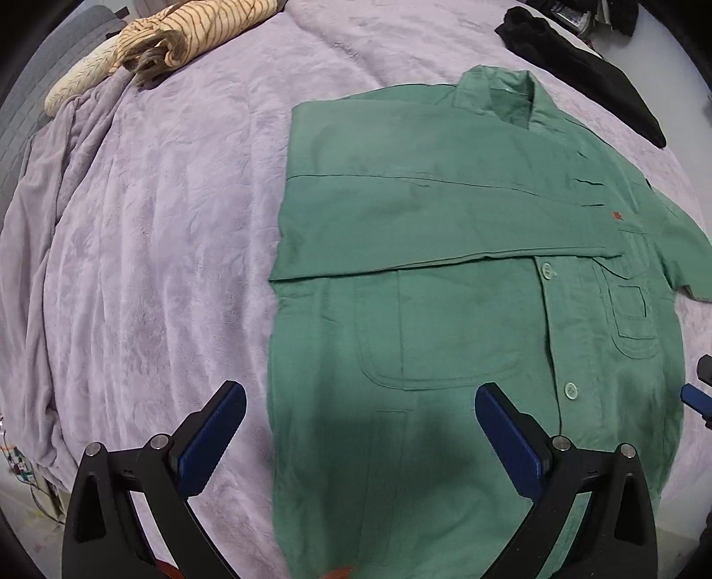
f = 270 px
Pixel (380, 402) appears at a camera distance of 0.18 m.
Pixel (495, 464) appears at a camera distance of 0.16 m.
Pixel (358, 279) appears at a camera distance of 0.21 m.
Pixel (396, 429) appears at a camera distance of 0.18 m.
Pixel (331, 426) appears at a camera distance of 0.18 m.
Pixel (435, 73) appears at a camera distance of 0.28 m.
